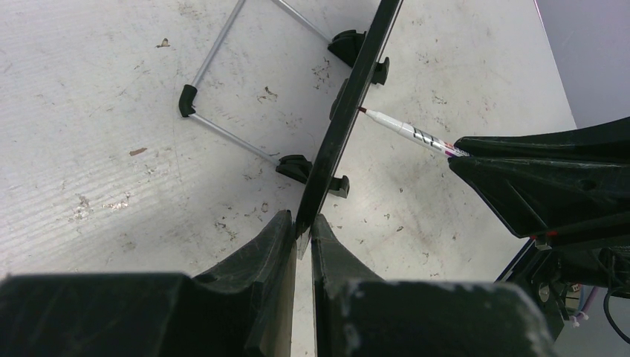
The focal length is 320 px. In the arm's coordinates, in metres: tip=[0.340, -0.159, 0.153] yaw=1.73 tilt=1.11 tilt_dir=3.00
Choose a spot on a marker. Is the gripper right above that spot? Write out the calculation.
Marker: pixel (408, 132)
Going straight down, the gripper lands at: (223, 222)
Error right in the image: about 0.108 m
Error up in the image: about 0.068 m
Image right, in the arm's axes = (cos(yaw), sin(yaw)) = (cos(1.73), sin(1.73)) = (-0.159, 0.987)
Image up, in the arm's axes = (-sin(yaw), cos(yaw)) = (-0.987, -0.159)
Move = error right * image right + error up * image up = 0.108 * (-0.159, 0.987) + 0.068 * (-0.987, -0.159) = (-0.084, 0.096) m
New position = tip + move = (0.340, -0.159) + (-0.084, 0.096) = (0.256, -0.063) m
Length of the move = sqrt((-0.084)^2 + 0.096^2) = 0.128 m
Lined up (within 0.02 m)? 0.128 >= 0.02, so no
